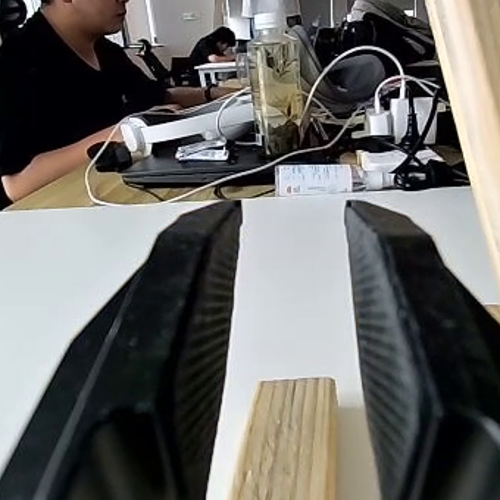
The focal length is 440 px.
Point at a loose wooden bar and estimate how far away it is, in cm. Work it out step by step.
Pixel: (283, 461)
Edge pixels: (236, 459), (336, 459)
Span in the image = 336 − 236 = 100 px
True span ≈ 3.8 cm
Distance = focal length × true span ÷ span in the image = 440 × 3.8 ÷ 100 = 16.7 cm
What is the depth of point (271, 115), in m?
0.58
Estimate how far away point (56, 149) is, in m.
0.96
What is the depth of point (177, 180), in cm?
61.1
